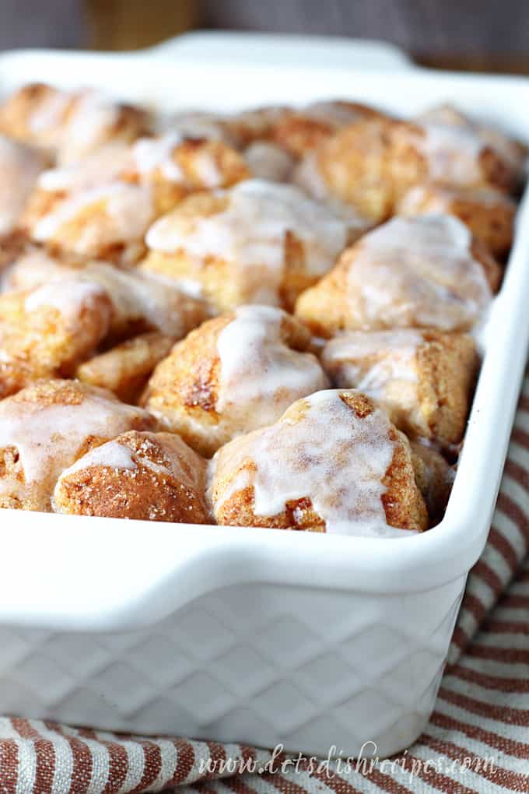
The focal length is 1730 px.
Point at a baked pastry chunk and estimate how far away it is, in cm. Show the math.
Location: (124, 194)
Endpoints: (26, 230), (235, 151)
Span in the image = √((235 - 26)² + (230 - 151)²) = 223 px
Real span ≈ 7.0 cm
Depth = focal length × real span / span in the image = 1730 × 7.0 / 223 = 54.3 cm
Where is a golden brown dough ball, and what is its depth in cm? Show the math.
Location: (398, 163)
Endpoints: (296, 172), (504, 158)
Span in the image = √((504 - 296)² + (172 - 158)²) = 208 px
Real span ≈ 6.8 cm
Depth = focal length × real span / span in the image = 1730 × 6.8 / 208 = 56.6 cm
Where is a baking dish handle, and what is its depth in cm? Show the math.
Location: (284, 49)
Endpoints: (146, 49), (408, 56)
Span in the image = √((408 - 146)² + (56 - 49)²) = 262 px
Real span ≈ 10.7 cm
Depth = focal length × real span / span in the image = 1730 × 10.7 / 262 = 70.7 cm
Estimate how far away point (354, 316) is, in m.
0.489
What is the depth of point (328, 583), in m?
0.397
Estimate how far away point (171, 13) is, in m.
0.941
